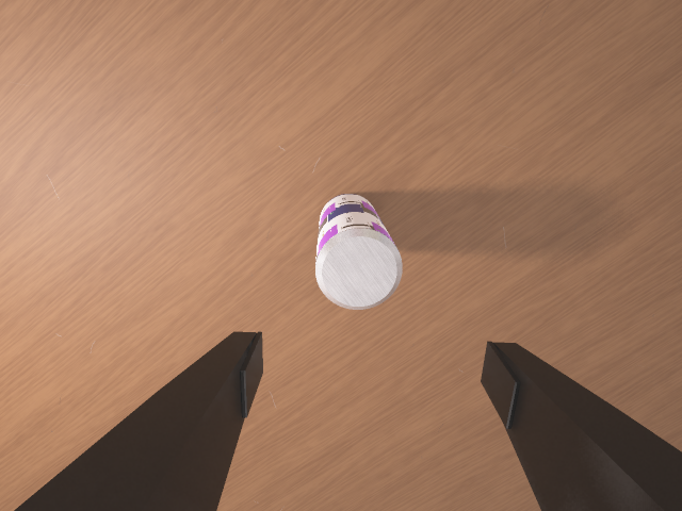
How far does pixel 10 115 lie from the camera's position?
0.319m

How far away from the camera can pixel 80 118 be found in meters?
0.322

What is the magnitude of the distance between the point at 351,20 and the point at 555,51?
171 millimetres

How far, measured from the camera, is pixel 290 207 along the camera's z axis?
35.1 cm

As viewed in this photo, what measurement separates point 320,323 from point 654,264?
1.105 feet

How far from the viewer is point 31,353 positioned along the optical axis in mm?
389

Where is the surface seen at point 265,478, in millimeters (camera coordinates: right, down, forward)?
(-88, 261, 450)

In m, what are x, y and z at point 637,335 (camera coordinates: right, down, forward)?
(0.313, 0.085, 0.406)

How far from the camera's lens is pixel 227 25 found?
0.304 m

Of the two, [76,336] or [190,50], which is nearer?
[190,50]

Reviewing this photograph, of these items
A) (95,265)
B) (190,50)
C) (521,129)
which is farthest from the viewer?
(95,265)

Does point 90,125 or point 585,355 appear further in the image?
point 585,355

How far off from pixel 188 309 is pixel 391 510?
1.145 ft

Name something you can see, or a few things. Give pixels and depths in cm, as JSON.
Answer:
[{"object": "can", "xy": [355, 254], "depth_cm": 22.6}]

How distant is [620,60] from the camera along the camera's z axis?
0.321 m

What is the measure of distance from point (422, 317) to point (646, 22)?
0.312m

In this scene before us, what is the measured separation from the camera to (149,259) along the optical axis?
1.188ft

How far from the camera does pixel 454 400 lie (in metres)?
0.425
